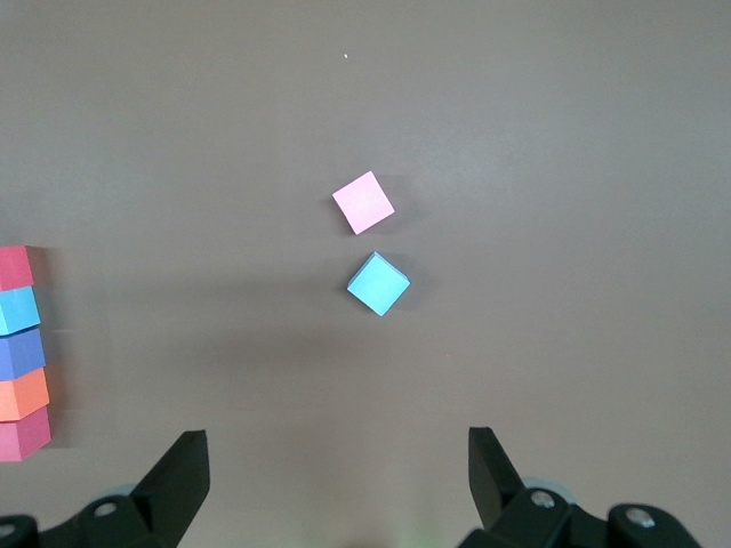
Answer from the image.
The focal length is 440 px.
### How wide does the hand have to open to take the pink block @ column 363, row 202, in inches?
2.2 inches

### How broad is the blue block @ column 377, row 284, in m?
0.063 meters

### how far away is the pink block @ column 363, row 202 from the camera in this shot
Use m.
0.574 meters

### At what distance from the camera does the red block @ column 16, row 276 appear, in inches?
24.8 inches

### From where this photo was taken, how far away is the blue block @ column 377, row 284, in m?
0.590 meters

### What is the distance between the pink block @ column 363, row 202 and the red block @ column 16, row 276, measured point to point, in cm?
51.4 centimeters

